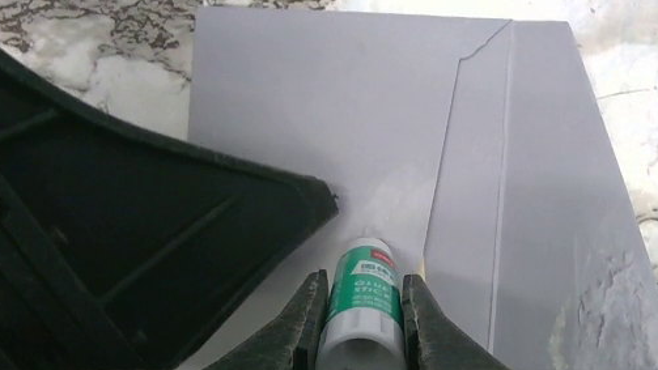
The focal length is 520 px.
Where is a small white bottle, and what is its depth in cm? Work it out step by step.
Pixel: (360, 361)
Edge pixels: (325, 328), (402, 328)
Size in the image = 402 - 325 = 77 px
Actual size: about 1.7 cm
Depth = focal length * actual size / size in the image = 520 * 1.7 / 77 = 11.5 cm
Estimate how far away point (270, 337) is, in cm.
9.8
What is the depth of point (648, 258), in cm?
17.5
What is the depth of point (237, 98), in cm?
18.0
